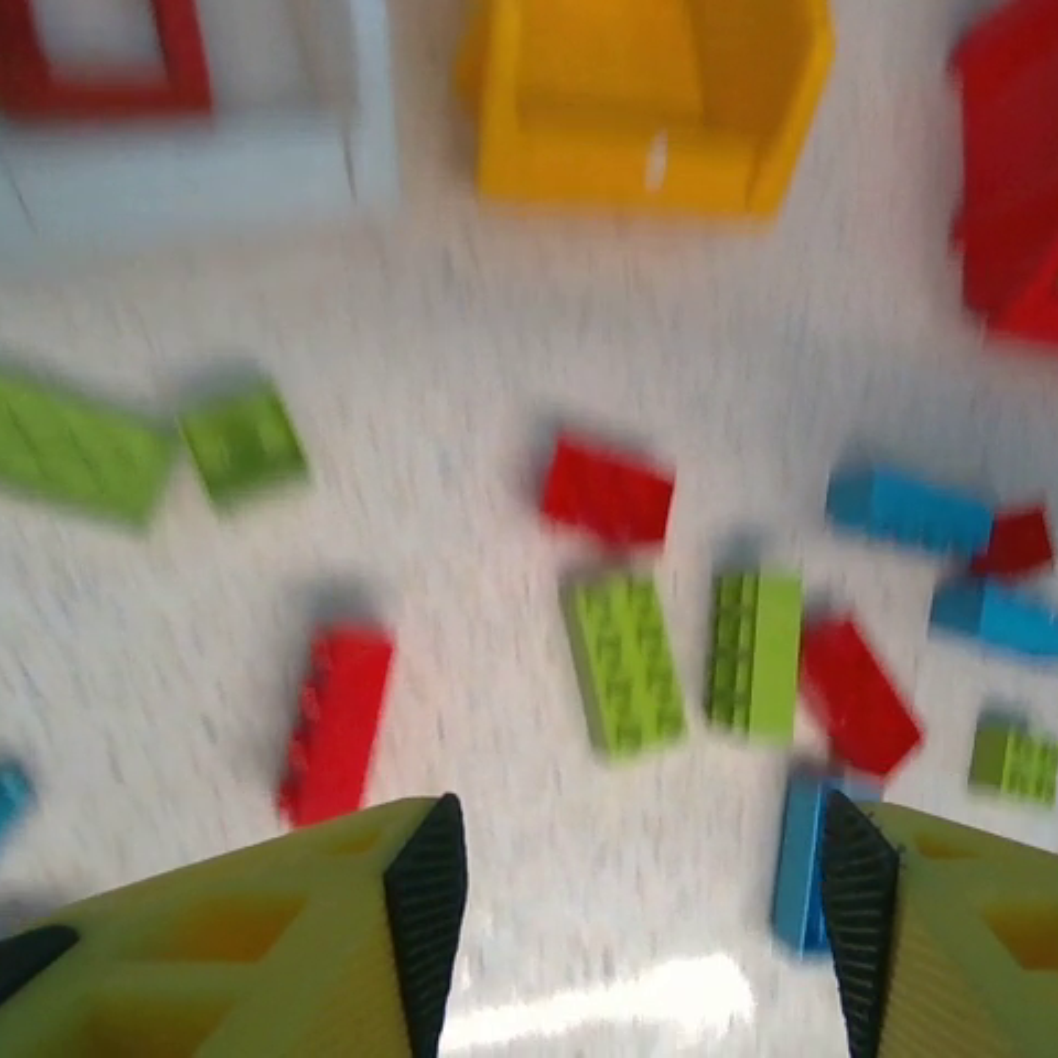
### Someone faces the lens and wants the blue lego at (876, 501). Starting from the red lego at (351, 660), which way should they reach, their left or right?
left

### Is the horizontal gap from the blue lego at (876, 501) to the left edge bigger than half the image width?
yes

### If this photo were mirrored left-to-right, would the red lego at (351, 660) then appear to the right of the green lego at (27, 435)?
no

